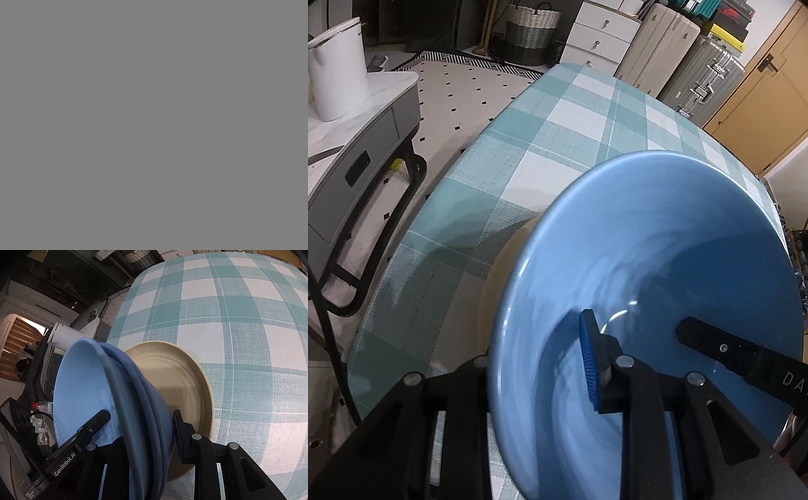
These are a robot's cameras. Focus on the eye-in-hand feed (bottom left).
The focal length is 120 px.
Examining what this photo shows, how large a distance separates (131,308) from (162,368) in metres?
0.234

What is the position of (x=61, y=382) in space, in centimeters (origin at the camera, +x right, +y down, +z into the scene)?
(-12.6, 0.7, 13.4)

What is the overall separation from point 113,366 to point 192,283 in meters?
0.290

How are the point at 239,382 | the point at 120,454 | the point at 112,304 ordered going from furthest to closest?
the point at 112,304
the point at 239,382
the point at 120,454

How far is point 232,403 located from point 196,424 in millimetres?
57

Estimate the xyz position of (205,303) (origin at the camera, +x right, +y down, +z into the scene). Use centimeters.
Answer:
(9.5, -13.8, 19.3)

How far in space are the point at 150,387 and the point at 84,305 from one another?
258.9 centimetres

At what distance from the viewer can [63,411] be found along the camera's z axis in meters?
0.139

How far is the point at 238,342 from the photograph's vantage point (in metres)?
0.147

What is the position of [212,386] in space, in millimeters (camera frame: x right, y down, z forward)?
(80, 15, 155)

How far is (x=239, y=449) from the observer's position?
54 millimetres

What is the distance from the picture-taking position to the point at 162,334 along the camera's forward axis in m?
0.223

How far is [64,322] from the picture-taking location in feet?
7.118

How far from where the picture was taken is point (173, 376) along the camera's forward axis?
164 mm

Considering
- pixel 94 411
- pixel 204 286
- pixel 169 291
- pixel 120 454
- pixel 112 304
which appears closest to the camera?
pixel 120 454

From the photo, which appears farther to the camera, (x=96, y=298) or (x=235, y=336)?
(x=96, y=298)

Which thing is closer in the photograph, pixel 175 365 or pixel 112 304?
pixel 175 365

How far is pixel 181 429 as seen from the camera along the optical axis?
0.083 metres

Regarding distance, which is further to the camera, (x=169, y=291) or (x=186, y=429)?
(x=169, y=291)

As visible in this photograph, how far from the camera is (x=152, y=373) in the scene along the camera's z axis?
0.187 m

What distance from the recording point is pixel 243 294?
154 millimetres

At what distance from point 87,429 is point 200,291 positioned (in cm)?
30.8

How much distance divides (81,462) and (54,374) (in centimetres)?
158.4
